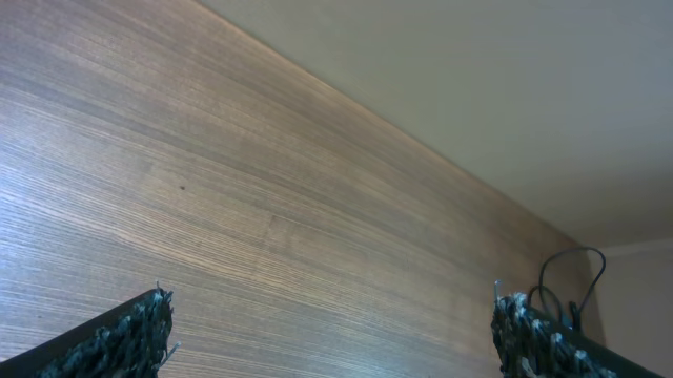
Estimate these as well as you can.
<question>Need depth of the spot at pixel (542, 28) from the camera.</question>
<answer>475 mm.</answer>
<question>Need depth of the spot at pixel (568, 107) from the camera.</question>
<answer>583 mm.</answer>
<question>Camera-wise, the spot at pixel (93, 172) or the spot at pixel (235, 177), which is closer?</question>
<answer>The spot at pixel (93, 172).</answer>
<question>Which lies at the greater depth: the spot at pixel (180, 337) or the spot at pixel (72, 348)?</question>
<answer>The spot at pixel (180, 337).</answer>
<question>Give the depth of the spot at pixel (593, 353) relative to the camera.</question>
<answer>64 mm.</answer>
